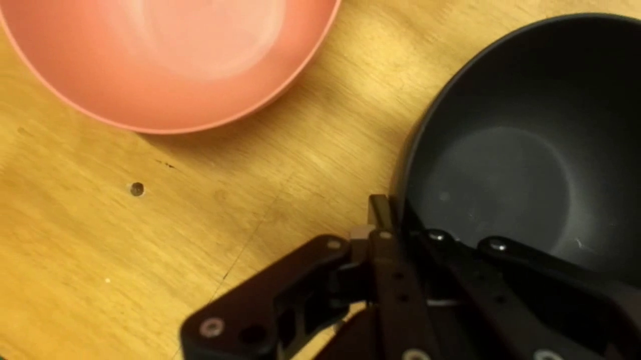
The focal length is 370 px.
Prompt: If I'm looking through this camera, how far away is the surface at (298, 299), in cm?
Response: 10.2 centimeters

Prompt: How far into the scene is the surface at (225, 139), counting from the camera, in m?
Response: 0.237 meters

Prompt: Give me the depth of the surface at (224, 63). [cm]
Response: 22.7 centimeters

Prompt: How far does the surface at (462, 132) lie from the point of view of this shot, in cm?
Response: 20.3 centimeters

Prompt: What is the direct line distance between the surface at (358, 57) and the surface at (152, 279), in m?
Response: 0.198 meters

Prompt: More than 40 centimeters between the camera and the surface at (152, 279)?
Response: no

